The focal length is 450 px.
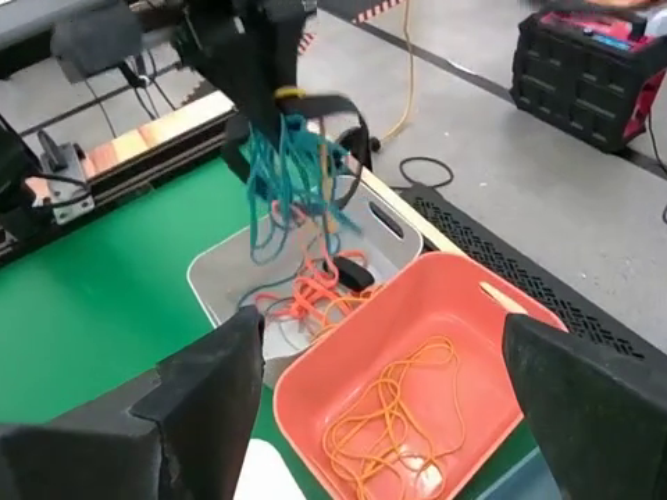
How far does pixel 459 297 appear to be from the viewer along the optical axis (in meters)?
0.414

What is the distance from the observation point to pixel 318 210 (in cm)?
30.4

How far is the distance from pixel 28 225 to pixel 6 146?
109 millimetres

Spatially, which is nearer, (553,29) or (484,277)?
(484,277)

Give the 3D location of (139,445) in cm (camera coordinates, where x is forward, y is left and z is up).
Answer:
(5.5, 2.4, -2.4)

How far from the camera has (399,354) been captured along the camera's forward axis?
16.44 inches

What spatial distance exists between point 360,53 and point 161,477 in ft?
8.955

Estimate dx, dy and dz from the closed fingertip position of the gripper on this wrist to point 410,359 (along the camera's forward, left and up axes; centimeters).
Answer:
(30.6, -5.9, -8.3)

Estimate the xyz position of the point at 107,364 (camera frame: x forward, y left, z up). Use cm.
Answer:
(46.9, 23.5, -11.9)

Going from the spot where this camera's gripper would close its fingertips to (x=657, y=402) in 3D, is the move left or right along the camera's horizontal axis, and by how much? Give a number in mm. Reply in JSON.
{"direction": "right", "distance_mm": 33}

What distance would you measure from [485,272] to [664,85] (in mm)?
2194

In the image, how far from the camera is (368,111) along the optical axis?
2.157m

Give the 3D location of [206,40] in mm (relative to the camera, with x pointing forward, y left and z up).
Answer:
(228, 64, 106)

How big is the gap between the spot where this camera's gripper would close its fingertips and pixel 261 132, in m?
0.201

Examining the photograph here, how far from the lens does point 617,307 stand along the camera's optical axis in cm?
130.7

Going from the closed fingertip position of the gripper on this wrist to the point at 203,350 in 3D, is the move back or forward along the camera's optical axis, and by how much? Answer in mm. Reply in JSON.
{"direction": "back", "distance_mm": 27}

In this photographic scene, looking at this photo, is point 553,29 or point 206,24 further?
point 553,29

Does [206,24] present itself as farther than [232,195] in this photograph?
No

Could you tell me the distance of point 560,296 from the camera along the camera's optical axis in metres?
0.733

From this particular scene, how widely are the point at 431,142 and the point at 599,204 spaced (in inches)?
28.02

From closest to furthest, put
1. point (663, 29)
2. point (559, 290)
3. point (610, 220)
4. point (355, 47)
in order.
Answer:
point (559, 290) < point (610, 220) < point (663, 29) < point (355, 47)

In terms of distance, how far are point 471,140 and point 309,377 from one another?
1750mm

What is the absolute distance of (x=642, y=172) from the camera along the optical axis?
1622 mm

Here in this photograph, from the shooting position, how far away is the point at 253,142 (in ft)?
0.949

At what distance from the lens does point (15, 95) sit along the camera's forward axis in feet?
9.169

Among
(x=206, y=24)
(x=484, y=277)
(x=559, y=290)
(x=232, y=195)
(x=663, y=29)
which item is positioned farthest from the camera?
(x=663, y=29)

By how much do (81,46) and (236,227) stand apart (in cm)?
37.5
